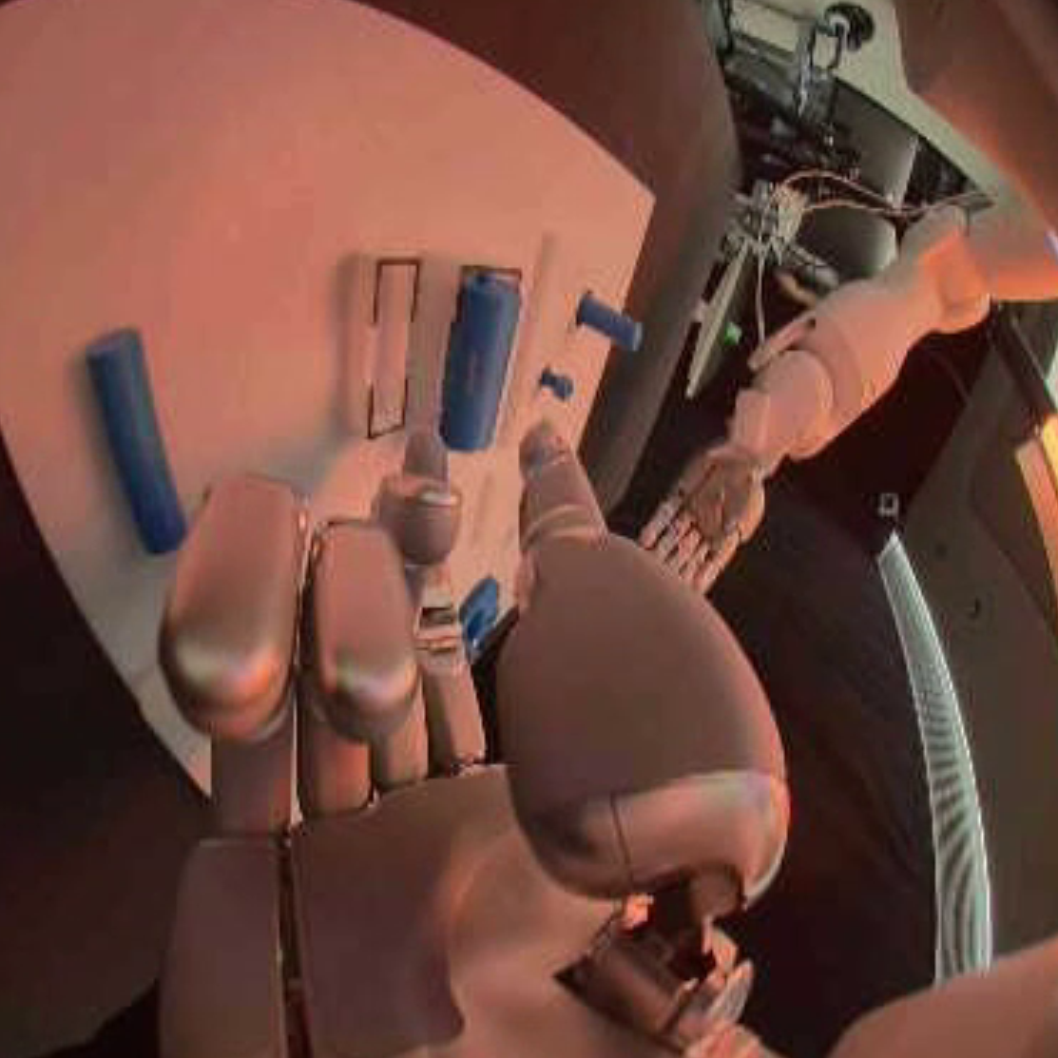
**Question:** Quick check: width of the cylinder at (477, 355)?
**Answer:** Maybe 2.5 centimetres.

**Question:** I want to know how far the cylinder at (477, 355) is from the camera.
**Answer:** Roughly 14.9 centimetres.

